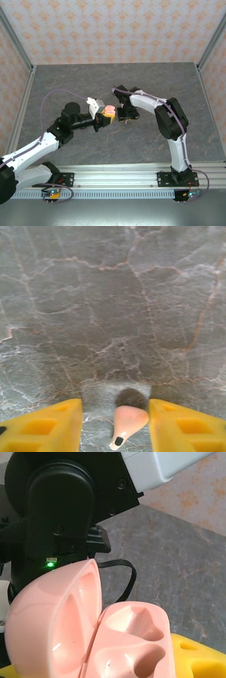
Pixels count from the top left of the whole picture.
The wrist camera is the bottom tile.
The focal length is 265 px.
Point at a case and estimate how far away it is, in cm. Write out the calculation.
Position in the image: (114, 658)
Endpoints: (5, 635), (169, 635)
Span in the image = 169 − 5 = 164 px
Physical span ≈ 4.2 cm
Depth = focal length × physical span ÷ span in the image = 265 × 4.2 ÷ 164 = 6.8 cm
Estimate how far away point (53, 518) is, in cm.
13.8
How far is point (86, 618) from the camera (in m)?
0.072
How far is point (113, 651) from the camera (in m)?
0.065
